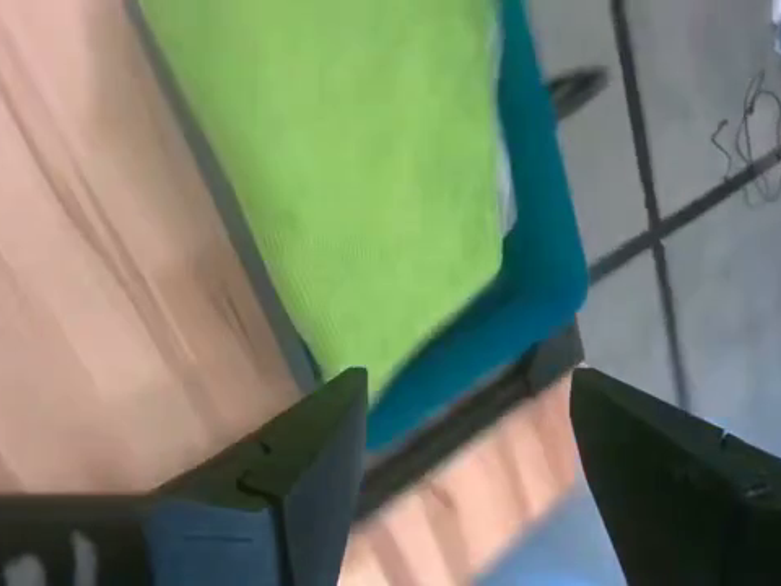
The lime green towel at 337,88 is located 15.2 cm from the end effector's fingertips.
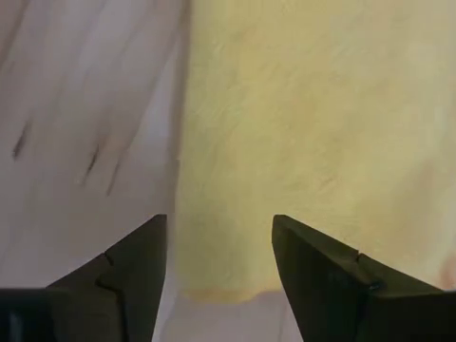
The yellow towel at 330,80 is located 9.6 cm from the end effector's fingertips.
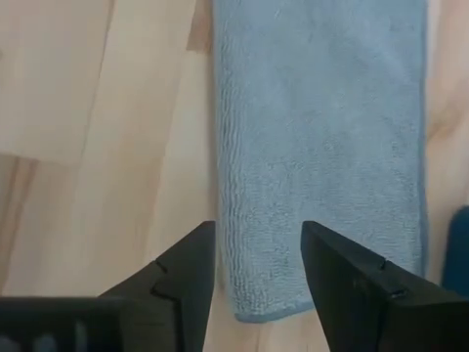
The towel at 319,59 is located 14.7 cm from the end effector's fingertips.
